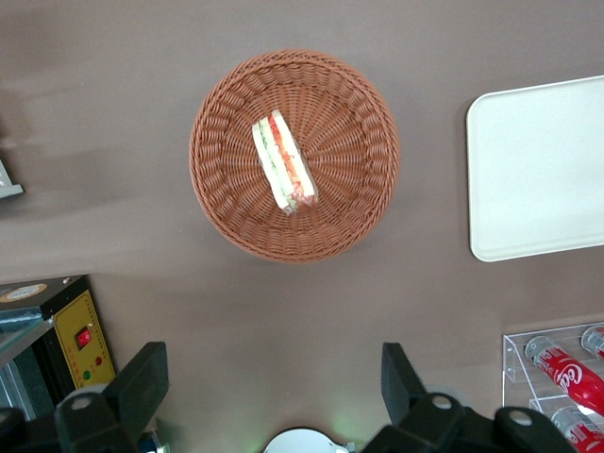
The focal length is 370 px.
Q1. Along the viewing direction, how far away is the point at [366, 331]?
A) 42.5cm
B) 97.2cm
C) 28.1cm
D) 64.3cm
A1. D)

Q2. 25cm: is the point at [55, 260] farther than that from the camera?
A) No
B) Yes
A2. B)

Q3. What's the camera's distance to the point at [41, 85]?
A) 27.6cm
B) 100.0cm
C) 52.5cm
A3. C)

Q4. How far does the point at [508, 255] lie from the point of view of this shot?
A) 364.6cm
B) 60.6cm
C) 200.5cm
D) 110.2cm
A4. B)

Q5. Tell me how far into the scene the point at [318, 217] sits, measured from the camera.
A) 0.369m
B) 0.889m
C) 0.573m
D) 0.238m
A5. C)

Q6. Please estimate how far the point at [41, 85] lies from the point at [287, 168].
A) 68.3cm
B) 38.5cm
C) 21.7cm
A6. B)

